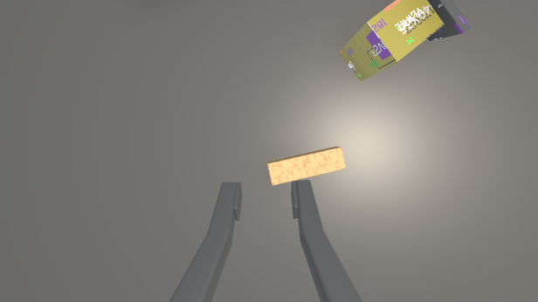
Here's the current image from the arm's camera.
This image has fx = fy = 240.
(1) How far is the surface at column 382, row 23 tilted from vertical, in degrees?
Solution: 90 degrees
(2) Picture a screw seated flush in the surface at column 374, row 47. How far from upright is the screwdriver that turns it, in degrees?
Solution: 90 degrees
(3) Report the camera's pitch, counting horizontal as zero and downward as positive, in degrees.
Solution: 86 degrees
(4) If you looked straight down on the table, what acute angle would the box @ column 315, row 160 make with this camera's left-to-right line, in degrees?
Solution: 12 degrees
